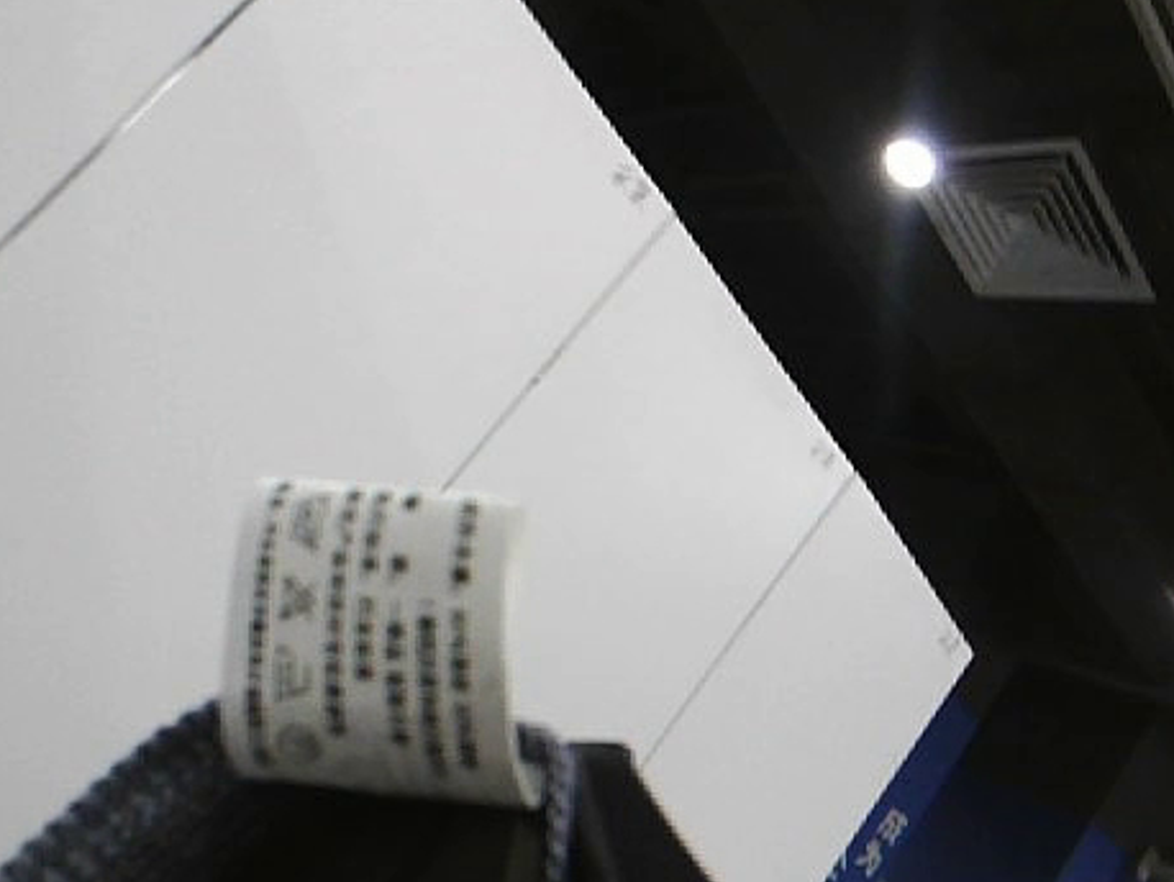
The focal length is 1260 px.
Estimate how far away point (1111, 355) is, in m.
3.394
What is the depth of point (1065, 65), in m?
2.846
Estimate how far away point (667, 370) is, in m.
1.208
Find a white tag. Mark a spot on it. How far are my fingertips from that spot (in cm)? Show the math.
Where the fingertips would meet: at (535, 836), depth ≈ 12.1 cm
White tag: at (367, 629), depth ≈ 10.1 cm
Forward = object depth − fingertip depth = 10.1 − 12.1 = -2.0 cm
Right of the fingertips ≈ -1.3 cm
Down from the fingertips ≈ -2.2 cm
Total distance = √(forward² + right² + down²) = √((-2.0)² + (-1.3)² + (-2.2)²) = 3.2 cm
